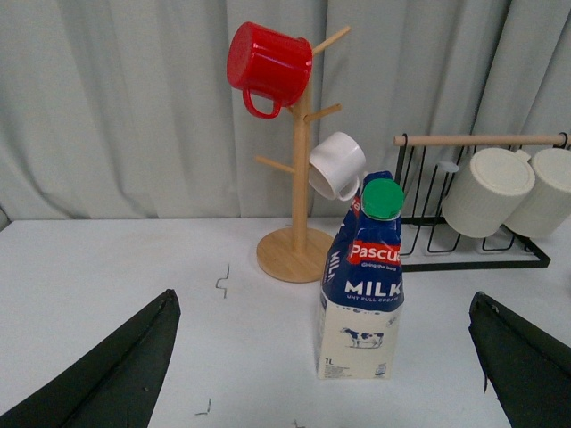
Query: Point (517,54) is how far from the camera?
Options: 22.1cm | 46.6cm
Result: 46.6cm
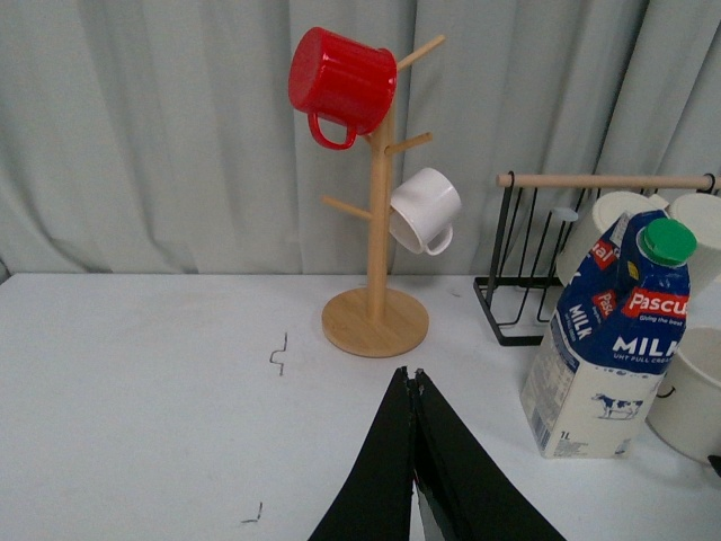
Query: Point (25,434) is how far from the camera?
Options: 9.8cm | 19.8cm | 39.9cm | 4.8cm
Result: 39.9cm
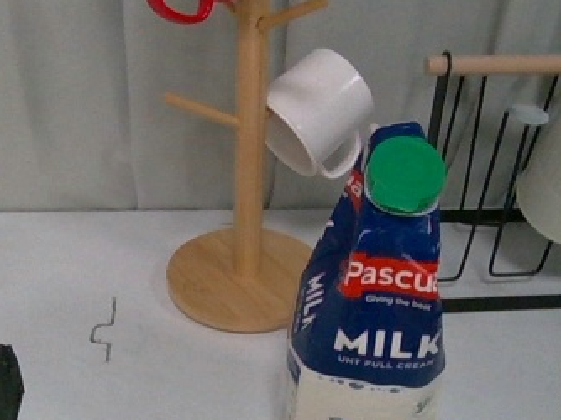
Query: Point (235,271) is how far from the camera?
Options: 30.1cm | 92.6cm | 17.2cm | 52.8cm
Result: 52.8cm
